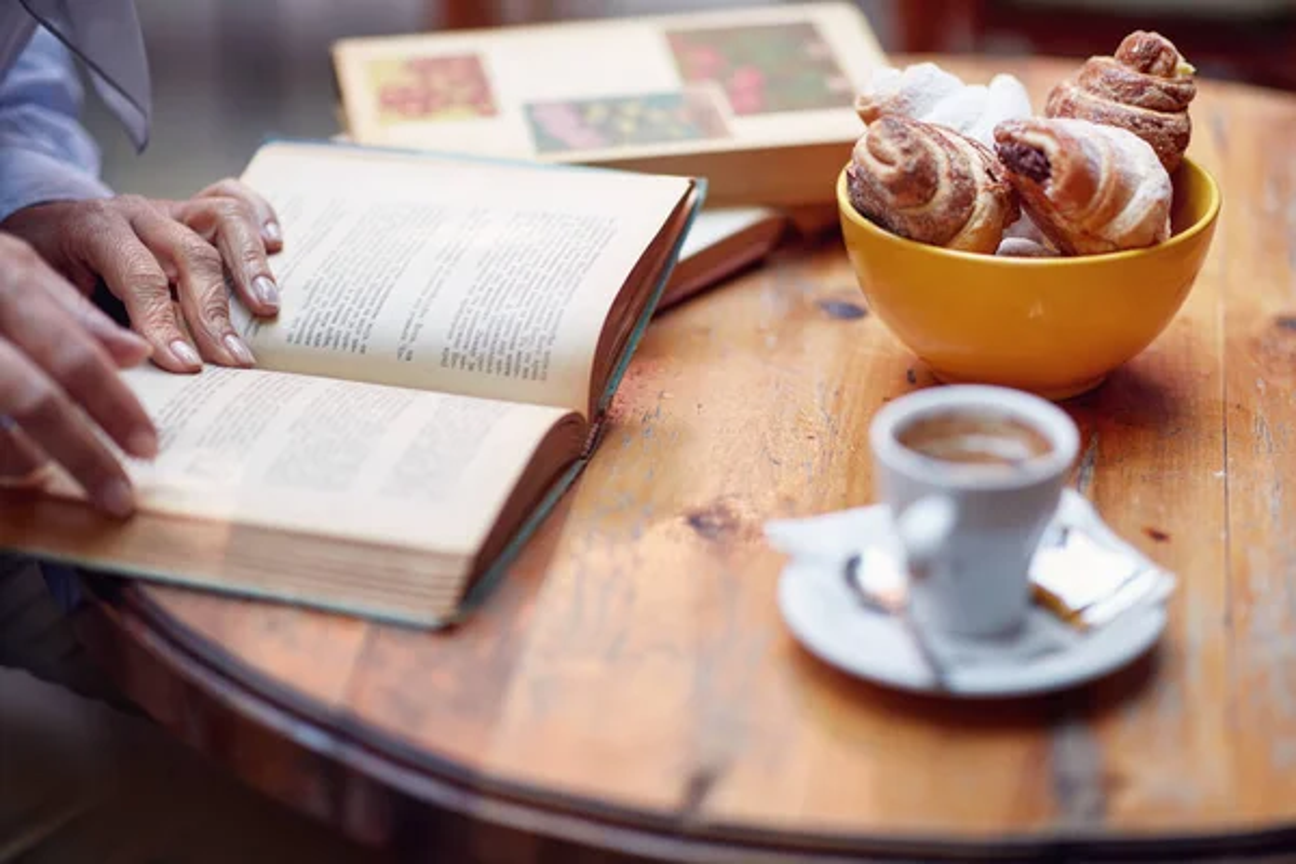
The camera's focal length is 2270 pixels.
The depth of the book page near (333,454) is 0.861 m.
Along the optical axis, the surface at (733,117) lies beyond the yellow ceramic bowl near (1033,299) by 0.261 m.
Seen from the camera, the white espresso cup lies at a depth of 0.752 m.
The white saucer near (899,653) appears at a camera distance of 0.775 m.
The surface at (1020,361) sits 0.932 m from the camera.
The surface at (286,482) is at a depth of 0.847 m.
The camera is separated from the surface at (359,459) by 0.858 m.
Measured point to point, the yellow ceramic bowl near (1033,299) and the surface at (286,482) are 0.303 m apart.
